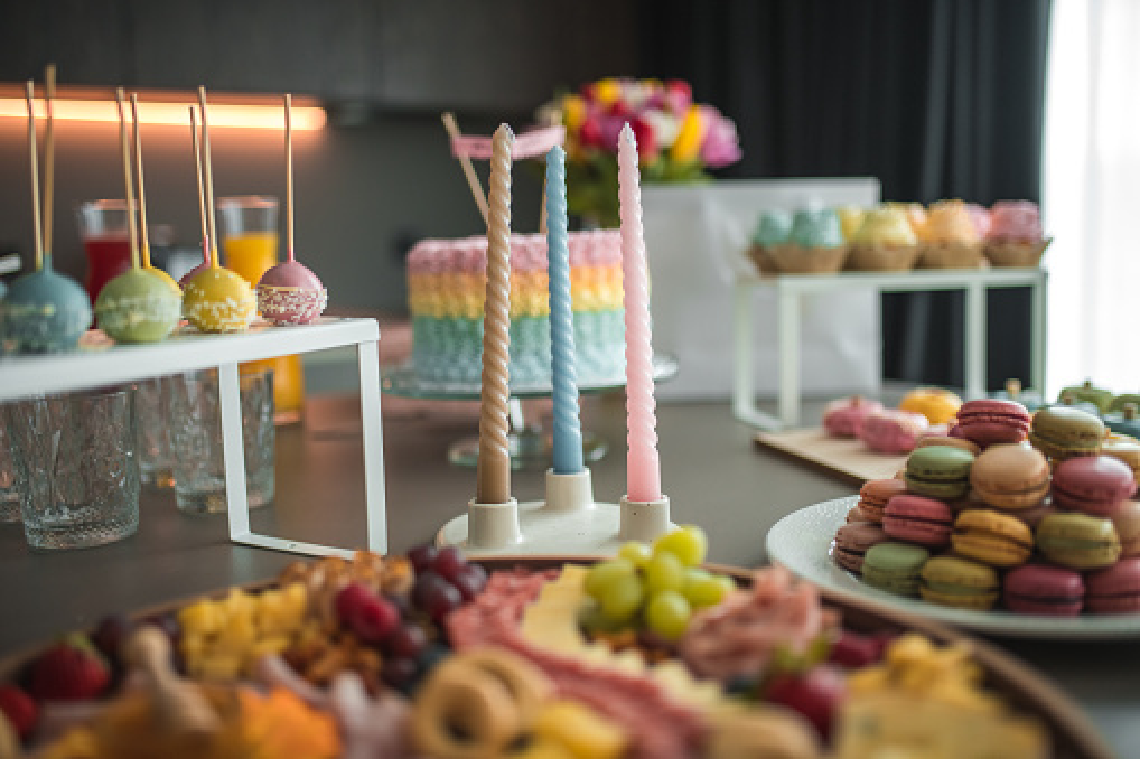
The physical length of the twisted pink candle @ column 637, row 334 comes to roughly 25 centimeters.
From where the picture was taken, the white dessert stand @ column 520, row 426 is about 157 centimeters away.
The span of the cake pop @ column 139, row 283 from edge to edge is 4 centimeters.
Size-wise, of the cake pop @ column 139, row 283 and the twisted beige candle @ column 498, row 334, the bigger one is the twisted beige candle.
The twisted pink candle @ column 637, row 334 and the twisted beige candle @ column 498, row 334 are 9 centimeters apart.
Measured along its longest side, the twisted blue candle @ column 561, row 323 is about 23 centimeters.
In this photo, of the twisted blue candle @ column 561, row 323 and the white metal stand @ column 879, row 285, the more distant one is the white metal stand.
